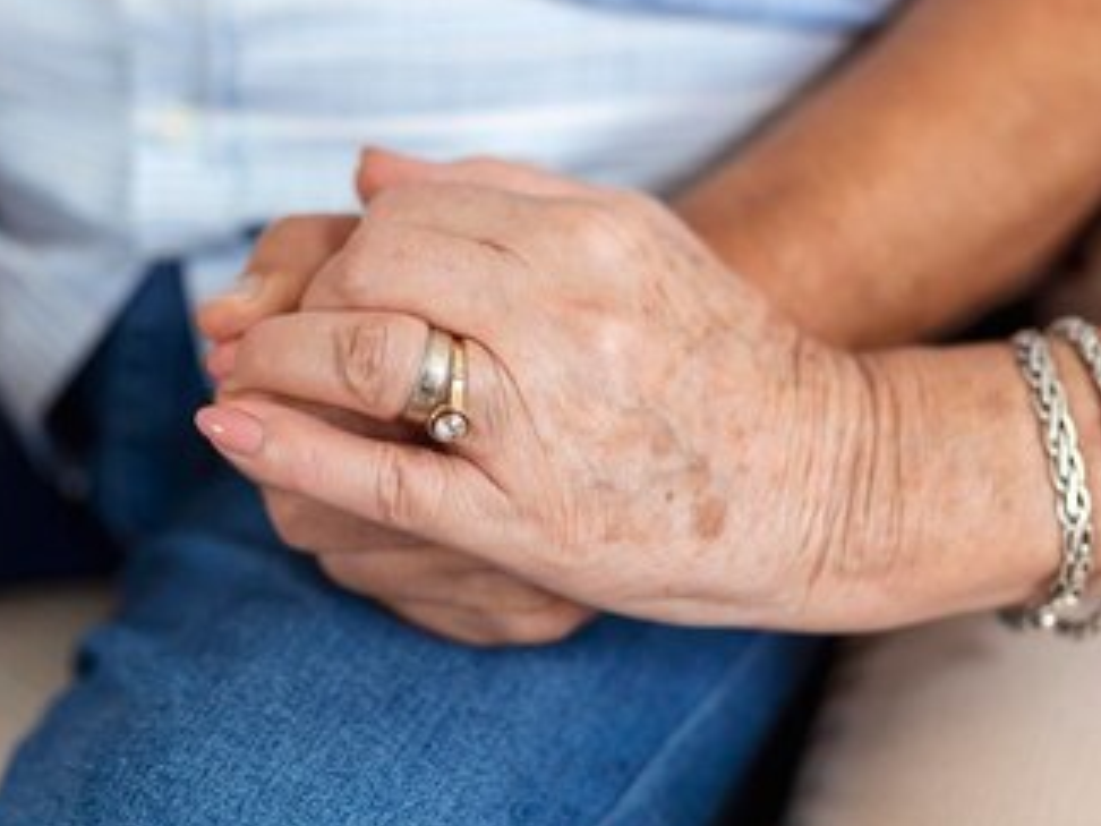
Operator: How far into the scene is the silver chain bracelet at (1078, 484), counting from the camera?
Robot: 649 millimetres
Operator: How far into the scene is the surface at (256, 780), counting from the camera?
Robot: 651 millimetres
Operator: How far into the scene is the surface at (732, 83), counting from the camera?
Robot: 779 millimetres
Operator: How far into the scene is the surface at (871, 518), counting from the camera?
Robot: 653 millimetres
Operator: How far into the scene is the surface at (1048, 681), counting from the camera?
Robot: 688 millimetres
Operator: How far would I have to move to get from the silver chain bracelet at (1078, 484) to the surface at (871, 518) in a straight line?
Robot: 42 millimetres
